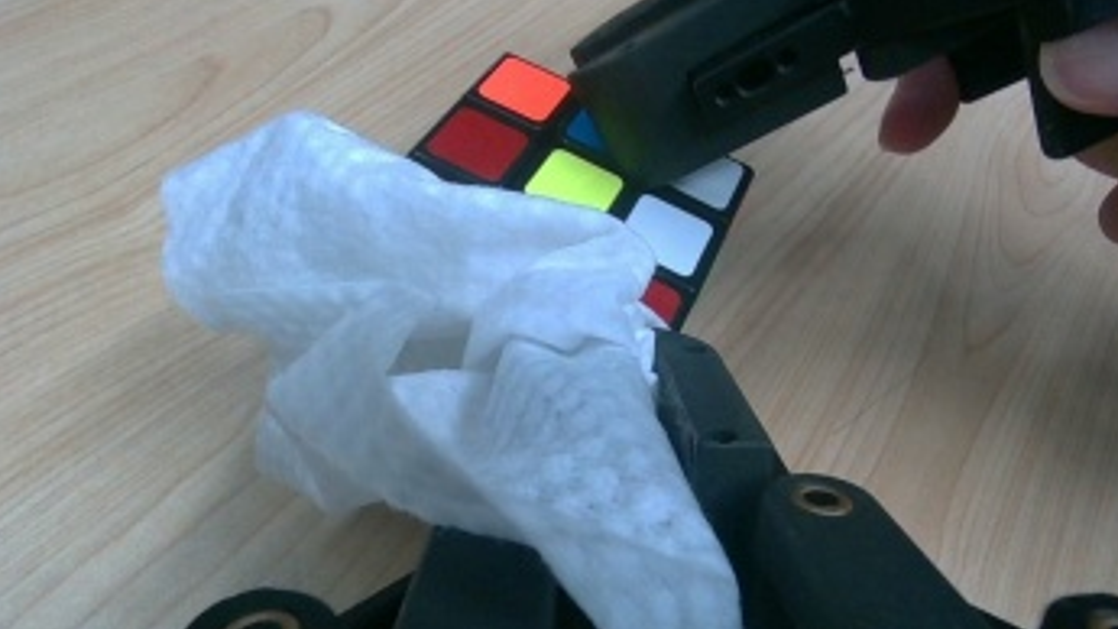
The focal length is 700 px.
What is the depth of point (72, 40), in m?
0.20
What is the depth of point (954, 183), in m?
0.24
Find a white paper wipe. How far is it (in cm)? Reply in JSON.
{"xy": [435, 296], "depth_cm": 8.2}
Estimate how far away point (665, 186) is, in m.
0.13
